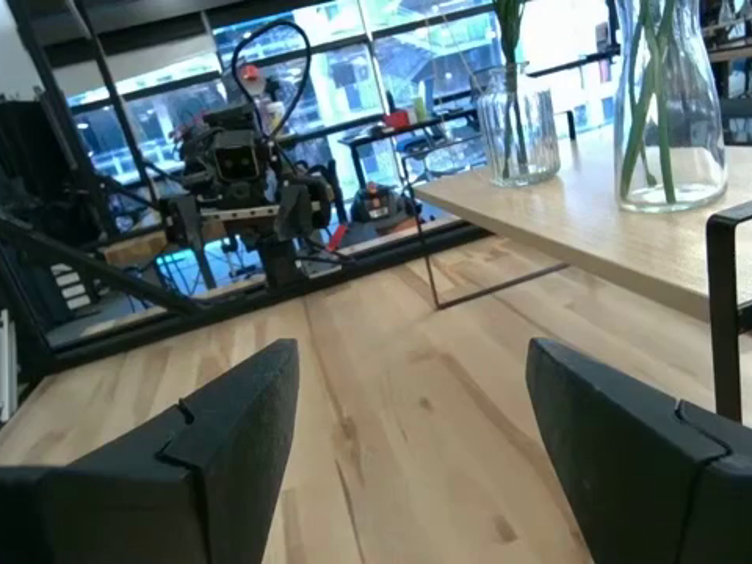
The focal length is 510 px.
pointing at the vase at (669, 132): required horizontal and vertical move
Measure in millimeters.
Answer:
right: 148 / up: 34
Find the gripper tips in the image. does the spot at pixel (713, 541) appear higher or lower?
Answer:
lower
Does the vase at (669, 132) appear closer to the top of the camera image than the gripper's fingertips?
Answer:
yes
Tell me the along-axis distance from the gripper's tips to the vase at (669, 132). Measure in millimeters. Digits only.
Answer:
189
